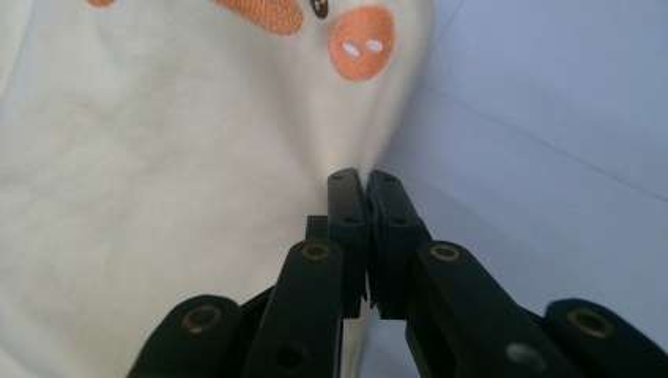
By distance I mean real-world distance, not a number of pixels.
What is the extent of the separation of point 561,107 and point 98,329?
0.214 m

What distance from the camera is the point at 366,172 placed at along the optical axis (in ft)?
0.393

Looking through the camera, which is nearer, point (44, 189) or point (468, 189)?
point (468, 189)

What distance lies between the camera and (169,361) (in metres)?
0.049

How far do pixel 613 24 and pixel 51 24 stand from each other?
25.2 centimetres

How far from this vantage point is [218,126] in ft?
0.455

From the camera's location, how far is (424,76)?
13.5 cm

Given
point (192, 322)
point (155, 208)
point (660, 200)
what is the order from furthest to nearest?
1. point (155, 208)
2. point (660, 200)
3. point (192, 322)

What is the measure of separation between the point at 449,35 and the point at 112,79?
0.153 meters

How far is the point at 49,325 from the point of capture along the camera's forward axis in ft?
0.511

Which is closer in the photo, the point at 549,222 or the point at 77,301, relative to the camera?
the point at 549,222

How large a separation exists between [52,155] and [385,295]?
17.7cm

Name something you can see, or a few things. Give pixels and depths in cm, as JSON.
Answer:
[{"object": "cream fabric", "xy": [156, 156], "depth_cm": 15.2}]

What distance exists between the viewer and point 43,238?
0.163 m

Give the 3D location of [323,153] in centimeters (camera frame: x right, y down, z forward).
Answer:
(-0.4, -1.3, 12.9)

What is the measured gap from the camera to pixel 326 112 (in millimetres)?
130

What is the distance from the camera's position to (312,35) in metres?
0.133

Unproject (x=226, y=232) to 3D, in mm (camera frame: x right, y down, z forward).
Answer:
(-44, 18, 141)
